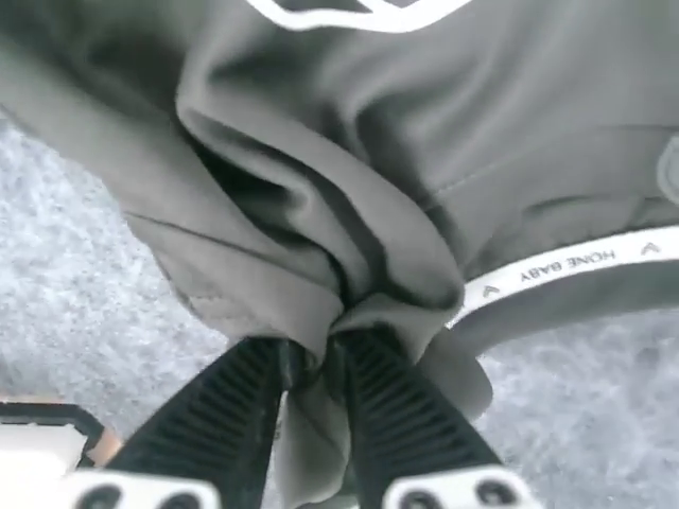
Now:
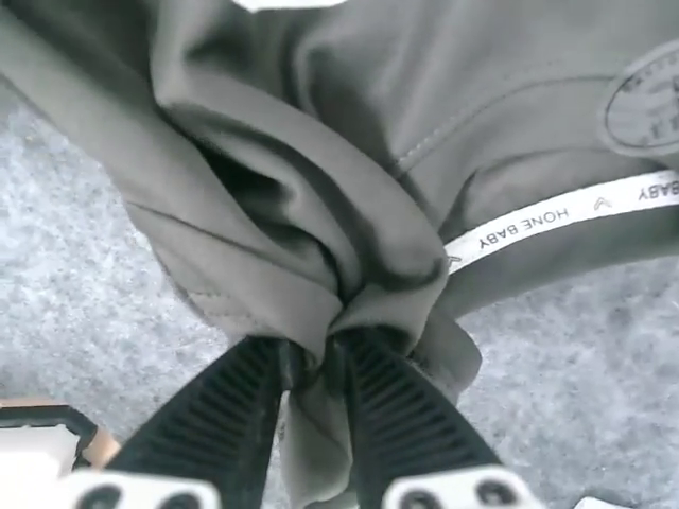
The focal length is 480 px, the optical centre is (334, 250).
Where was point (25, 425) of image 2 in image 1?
[32, 423]
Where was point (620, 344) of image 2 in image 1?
[645, 382]
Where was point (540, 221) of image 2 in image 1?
[585, 260]
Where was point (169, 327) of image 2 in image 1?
[191, 336]
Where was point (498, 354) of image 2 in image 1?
[522, 384]
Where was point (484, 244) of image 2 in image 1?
[525, 278]
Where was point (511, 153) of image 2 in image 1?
[568, 193]
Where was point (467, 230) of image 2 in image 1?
[508, 262]
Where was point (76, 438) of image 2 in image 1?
[84, 438]
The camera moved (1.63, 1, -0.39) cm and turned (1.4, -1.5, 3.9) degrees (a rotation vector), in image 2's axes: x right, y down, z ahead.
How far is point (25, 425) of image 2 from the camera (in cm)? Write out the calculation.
Same point in image 1: (32, 423)
Lens distortion: small
With the camera's turn undone = (32, 423) rotated by (-1.4, 1.5, -3.9) degrees = (59, 453)
Shift in x = 59 − 25 = 34 px
Pixels from centre = 59 − 334 = -275 px
Depth = (focal length × move right − pixels from centre × move ahead) / shift = (480 × 1.63 − (-275) × (-0.39)) / 34 = (782.4 − 107.25) / 34 = 675.15 / 34 = 19.9 cm
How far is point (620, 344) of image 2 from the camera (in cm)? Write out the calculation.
Same point in image 1: (645, 382)
Lens distortion: small
With the camera's turn undone = (645, 382) rotated by (-1.4, 1.5, -3.9) degrees = (674, 375)
Shift in x = 674 − 620 = 54 px
Pixels from centre = 674 − 334 = 340 px
Depth = (focal length × move right − pixels from centre × move ahead) / shift = (480 × 1.63 − 340 × (-0.39)) / 54 = (782.4 − (-132.6)) / 54 = 915 / 54 = 16.9 cm
